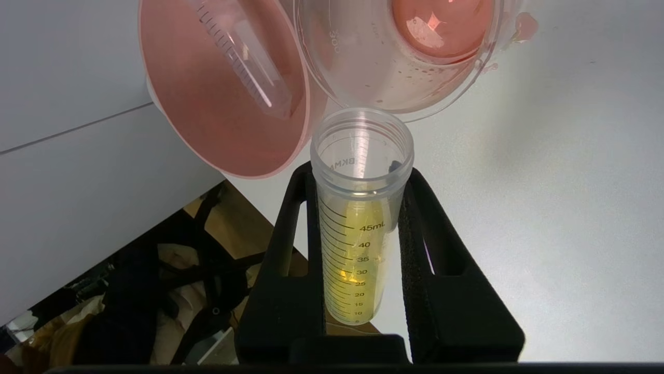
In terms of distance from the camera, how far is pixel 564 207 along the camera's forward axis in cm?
22.4

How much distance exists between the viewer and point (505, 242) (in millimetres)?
258

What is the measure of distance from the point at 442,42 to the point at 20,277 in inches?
24.21

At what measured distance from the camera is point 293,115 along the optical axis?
28.3 centimetres

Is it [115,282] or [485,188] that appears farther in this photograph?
[115,282]

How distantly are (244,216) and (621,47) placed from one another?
5.756 ft

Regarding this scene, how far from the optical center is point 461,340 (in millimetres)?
64

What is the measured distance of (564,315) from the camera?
0.855 ft

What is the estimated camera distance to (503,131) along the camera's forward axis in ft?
0.72

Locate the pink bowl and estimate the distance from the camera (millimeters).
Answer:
(218, 119), 286 millimeters

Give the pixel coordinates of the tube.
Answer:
(357, 234)

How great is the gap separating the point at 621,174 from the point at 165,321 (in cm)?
107.6

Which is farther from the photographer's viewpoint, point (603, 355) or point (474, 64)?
point (603, 355)

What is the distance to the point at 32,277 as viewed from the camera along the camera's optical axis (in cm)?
49.4

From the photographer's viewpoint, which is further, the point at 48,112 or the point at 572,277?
the point at 48,112

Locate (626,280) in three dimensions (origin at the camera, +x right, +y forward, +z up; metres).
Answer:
(0.202, 0.224, -0.065)

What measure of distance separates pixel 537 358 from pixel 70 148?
514 millimetres

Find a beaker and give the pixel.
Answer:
(367, 59)

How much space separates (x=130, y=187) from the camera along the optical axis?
531mm

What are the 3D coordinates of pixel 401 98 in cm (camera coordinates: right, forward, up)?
(5.4, 24.7, 6.3)
